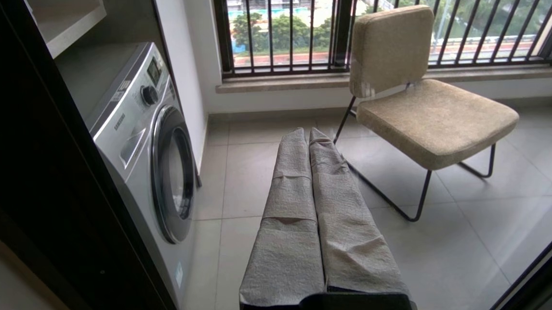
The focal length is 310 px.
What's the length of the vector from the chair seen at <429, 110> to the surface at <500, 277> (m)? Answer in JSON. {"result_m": 0.77}
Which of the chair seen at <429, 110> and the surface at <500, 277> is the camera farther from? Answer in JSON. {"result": "chair seen at <429, 110>"}
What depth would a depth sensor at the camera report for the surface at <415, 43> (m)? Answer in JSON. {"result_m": 1.62}
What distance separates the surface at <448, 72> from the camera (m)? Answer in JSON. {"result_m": 2.09}
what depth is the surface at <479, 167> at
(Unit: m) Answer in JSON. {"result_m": 1.74}
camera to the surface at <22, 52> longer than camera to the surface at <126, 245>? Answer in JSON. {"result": false}
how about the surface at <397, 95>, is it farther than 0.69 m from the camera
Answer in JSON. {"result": true}
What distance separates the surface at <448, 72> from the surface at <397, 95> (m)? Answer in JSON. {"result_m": 0.70}
